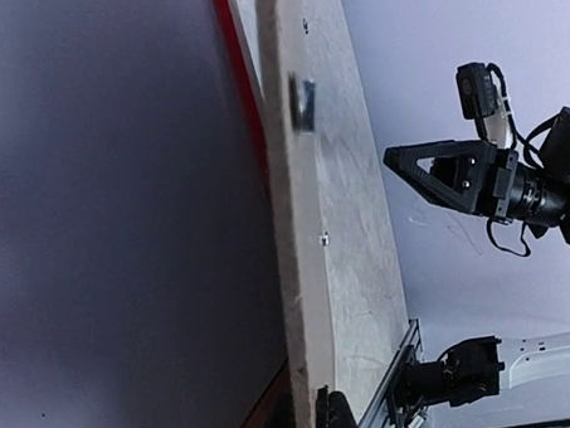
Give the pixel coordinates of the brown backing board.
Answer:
[282,214]

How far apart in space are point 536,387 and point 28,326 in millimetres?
890

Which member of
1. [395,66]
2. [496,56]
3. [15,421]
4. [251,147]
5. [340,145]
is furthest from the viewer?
[395,66]

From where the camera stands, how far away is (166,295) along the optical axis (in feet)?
0.711

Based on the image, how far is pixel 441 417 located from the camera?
0.817 metres

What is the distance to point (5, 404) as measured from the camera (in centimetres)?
12.4

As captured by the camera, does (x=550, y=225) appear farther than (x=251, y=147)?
Yes

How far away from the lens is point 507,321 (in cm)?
76.5

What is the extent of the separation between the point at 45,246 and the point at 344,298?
1.177ft

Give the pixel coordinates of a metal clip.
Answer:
(302,102)

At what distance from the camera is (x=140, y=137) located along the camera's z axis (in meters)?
0.220

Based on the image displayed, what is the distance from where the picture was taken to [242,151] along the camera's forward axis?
0.319 meters

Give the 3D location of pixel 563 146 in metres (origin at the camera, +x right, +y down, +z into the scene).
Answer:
(0.280, -0.065, 0.384)

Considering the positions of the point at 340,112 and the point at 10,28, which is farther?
the point at 340,112

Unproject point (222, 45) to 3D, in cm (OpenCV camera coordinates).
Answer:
(-4.8, -12.6, 31.8)

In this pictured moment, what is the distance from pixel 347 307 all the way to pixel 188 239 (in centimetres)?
27.7

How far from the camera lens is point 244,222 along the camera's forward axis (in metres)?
0.302

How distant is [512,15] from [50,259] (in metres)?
0.877

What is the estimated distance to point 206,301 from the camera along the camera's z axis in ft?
0.812
